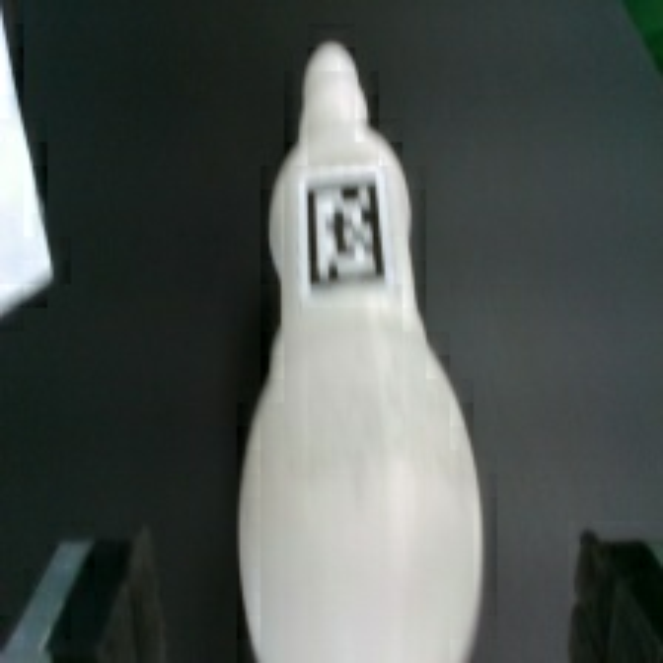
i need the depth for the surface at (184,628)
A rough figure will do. 14 cm
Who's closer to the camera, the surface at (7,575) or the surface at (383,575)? the surface at (383,575)
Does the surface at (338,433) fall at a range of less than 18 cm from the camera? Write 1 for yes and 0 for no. 1
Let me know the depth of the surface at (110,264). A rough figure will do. 16 cm
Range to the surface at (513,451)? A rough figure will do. 16 cm
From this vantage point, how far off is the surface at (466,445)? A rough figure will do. 10 cm
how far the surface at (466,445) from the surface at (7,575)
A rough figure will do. 13 cm
